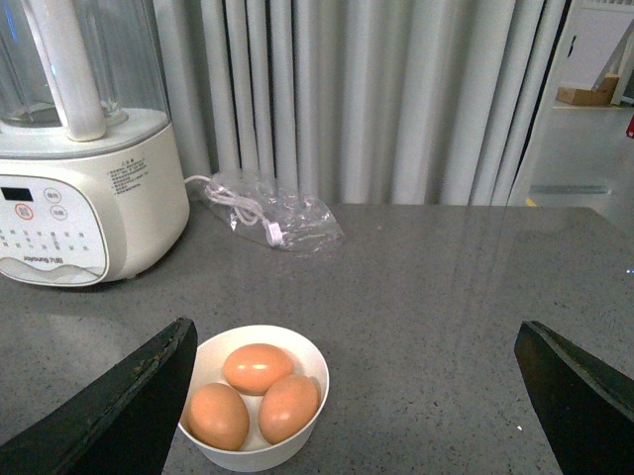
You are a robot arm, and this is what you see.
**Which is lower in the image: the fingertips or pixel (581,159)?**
The fingertips

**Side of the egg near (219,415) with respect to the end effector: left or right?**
Left

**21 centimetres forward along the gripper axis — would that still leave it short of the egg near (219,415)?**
No

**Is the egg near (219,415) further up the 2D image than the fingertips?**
No

